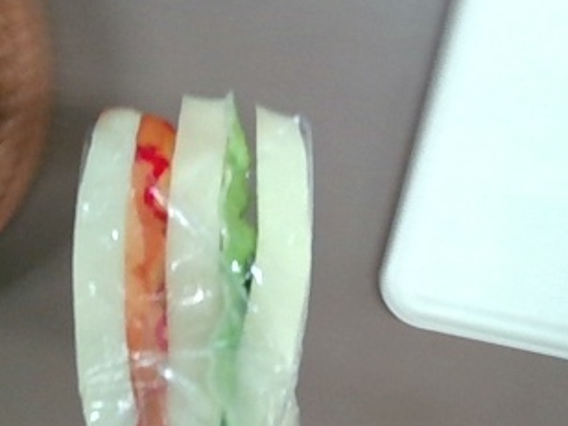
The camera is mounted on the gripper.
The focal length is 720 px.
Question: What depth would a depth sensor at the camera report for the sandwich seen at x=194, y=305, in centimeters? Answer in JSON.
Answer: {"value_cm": 13.8}

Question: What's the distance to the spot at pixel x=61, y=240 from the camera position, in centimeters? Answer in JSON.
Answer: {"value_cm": 49.1}

